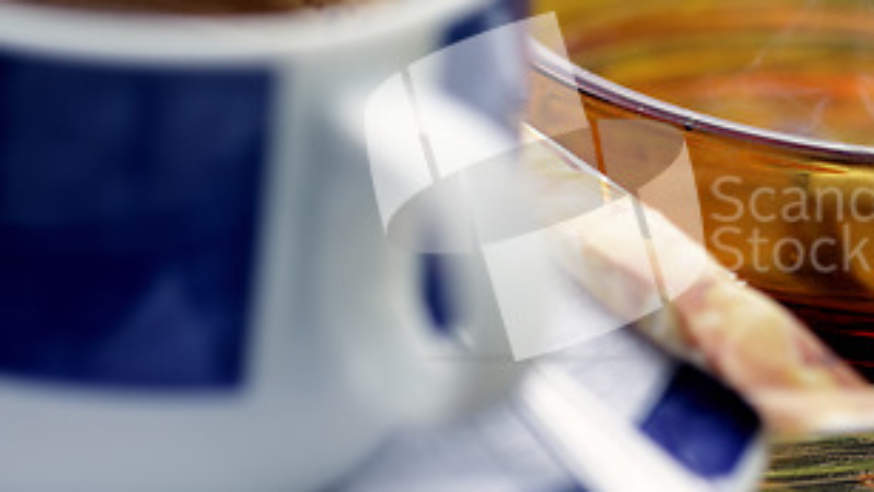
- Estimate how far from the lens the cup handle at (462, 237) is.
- 25.2 centimetres
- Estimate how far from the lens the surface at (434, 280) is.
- 25.4 centimetres
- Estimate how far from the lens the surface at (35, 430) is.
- 25.5 centimetres
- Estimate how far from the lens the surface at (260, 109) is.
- 24.8 centimetres
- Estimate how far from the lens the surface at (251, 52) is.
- 24.6 centimetres
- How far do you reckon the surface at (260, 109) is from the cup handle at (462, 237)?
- 2.2 centimetres
